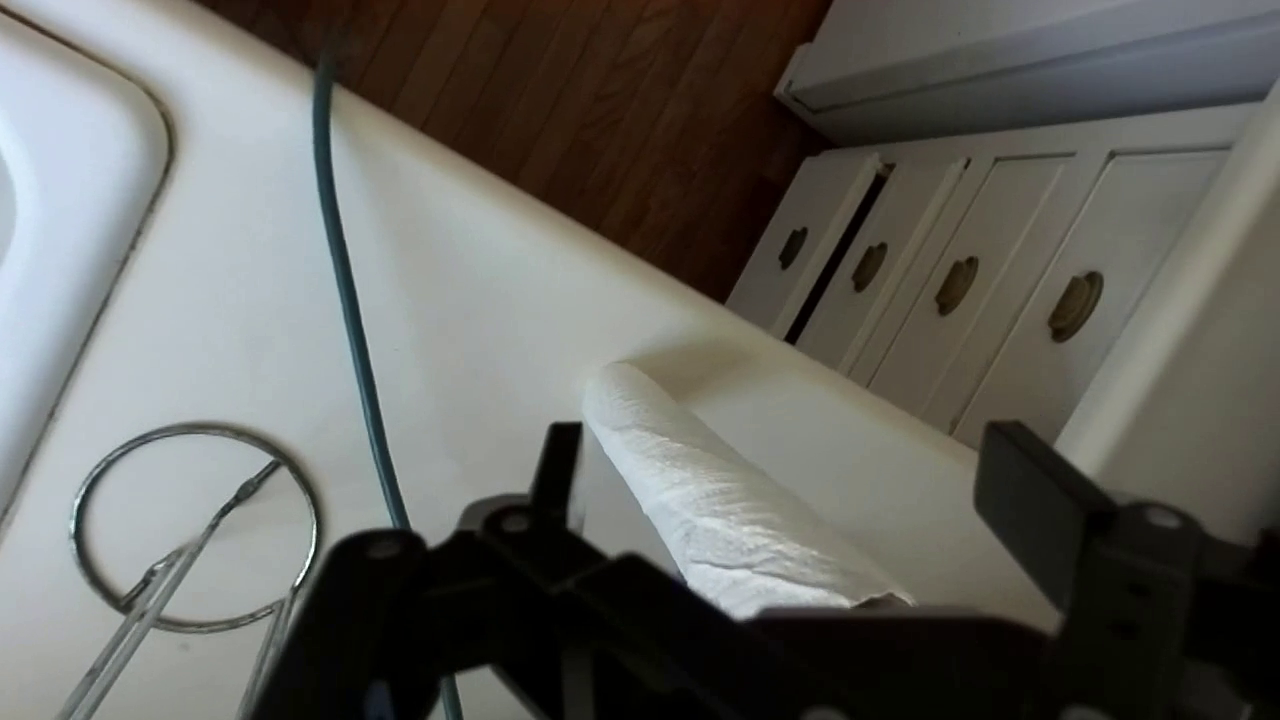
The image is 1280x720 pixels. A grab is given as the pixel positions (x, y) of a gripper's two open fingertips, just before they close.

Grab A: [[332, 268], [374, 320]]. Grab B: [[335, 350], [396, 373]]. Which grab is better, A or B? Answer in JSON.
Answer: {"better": "B", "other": "too_narrow"}

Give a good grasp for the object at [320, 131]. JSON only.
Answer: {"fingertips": [[330, 321], [386, 313]]}

